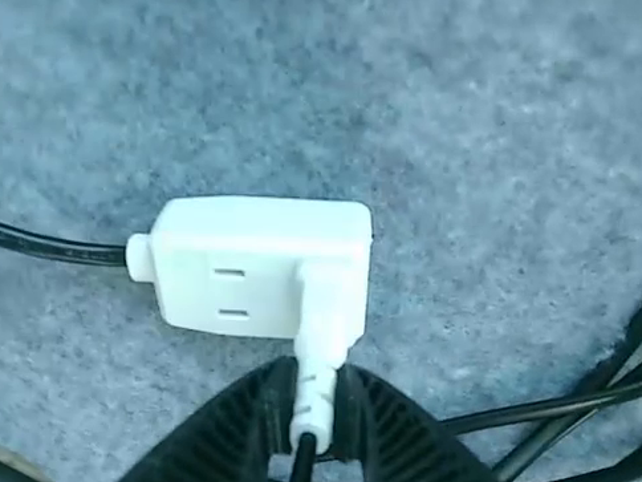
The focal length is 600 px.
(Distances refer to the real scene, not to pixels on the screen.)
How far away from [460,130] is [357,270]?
41mm

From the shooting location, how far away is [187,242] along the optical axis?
0.434 feet

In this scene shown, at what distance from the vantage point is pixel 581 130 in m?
0.135

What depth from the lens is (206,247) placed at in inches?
5.20

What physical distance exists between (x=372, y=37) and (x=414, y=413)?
0.261ft

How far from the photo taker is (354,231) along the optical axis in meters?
0.130

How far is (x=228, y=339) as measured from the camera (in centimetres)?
16.1

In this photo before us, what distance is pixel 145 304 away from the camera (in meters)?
0.159

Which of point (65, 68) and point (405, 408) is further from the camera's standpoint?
point (65, 68)

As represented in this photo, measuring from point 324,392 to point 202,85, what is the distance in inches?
2.89

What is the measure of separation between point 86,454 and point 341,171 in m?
0.112

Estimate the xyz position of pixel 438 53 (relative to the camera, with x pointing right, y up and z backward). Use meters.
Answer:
(0.026, 0.041, -0.132)

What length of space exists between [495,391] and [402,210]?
58mm

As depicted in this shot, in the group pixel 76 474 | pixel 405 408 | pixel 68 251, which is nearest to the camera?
pixel 405 408

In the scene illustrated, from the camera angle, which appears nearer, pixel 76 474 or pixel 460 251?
pixel 460 251

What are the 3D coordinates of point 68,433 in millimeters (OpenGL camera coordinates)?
(-72, -55, -174)

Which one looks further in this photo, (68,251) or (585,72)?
(68,251)

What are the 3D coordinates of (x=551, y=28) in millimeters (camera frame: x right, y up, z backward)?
(49, 45, -128)

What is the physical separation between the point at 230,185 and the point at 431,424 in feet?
0.246

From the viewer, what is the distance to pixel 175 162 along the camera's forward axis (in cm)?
14.5

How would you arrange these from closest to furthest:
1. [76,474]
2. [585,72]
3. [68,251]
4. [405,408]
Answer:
[405,408]
[585,72]
[68,251]
[76,474]

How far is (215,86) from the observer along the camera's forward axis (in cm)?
13.8

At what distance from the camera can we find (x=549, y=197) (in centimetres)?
14.1
